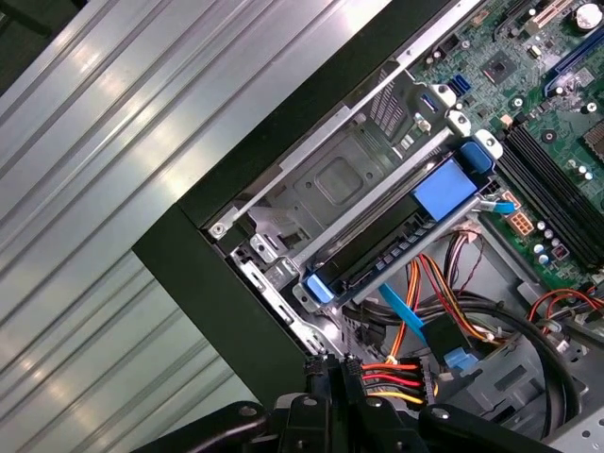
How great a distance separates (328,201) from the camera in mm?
352

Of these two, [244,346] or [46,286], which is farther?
[46,286]

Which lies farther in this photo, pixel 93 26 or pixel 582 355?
pixel 93 26

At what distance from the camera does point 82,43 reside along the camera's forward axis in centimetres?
37.6

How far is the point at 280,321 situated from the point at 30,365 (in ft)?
1.200

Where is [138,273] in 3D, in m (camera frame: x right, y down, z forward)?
(-0.168, 0.044, 0.383)

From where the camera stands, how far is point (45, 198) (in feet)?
1.281

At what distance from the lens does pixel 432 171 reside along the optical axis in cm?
19.5

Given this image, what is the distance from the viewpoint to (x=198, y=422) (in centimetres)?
9.9

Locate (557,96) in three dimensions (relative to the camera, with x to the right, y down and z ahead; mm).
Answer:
(215, -113, 311)

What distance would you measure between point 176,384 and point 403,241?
30.2cm

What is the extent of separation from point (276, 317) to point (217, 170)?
0.081 meters

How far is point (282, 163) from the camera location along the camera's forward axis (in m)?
0.191

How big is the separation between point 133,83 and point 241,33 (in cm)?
11.9

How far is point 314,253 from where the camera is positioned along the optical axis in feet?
0.685

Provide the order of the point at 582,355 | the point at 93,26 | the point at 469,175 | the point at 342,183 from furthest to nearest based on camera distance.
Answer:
1. the point at 93,26
2. the point at 342,183
3. the point at 582,355
4. the point at 469,175

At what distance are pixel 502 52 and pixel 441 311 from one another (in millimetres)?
225

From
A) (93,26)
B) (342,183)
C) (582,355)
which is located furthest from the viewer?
(93,26)

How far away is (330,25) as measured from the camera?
348mm

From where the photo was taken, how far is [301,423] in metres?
0.099

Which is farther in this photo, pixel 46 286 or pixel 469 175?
pixel 46 286

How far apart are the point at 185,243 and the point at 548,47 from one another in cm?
33.4

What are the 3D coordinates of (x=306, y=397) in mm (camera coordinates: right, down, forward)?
(1, 52, 116)
